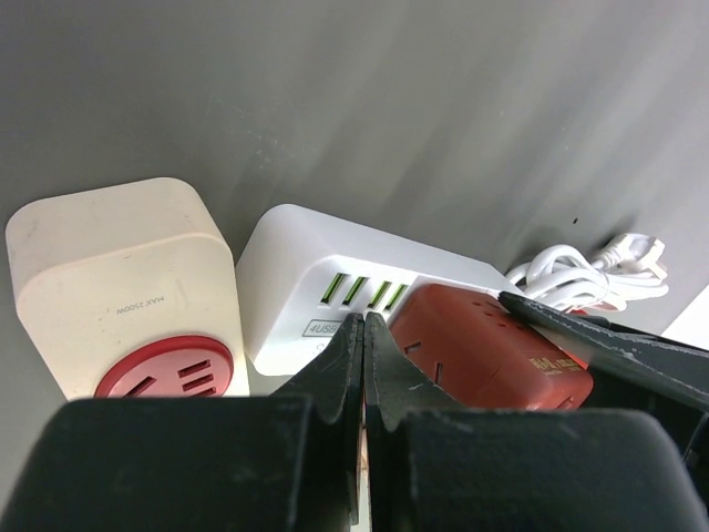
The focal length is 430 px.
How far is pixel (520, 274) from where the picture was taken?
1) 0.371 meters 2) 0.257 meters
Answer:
2
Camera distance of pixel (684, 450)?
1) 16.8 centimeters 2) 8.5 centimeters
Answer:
1
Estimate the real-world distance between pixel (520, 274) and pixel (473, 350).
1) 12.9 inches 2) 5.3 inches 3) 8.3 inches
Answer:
2
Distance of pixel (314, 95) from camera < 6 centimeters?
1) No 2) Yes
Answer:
1
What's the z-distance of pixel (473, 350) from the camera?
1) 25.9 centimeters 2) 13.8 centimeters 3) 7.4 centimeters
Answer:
2
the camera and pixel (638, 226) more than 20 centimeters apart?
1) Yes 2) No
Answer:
1
